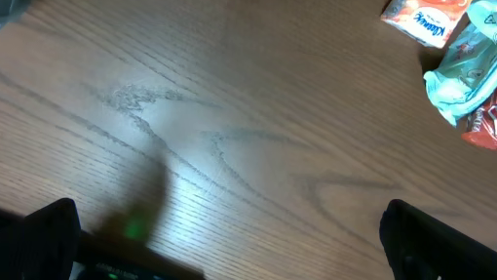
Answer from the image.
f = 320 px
(1) How far from the tips of my gripper is the teal packet?
[A] 60 cm [B] 30 cm
Solution: B
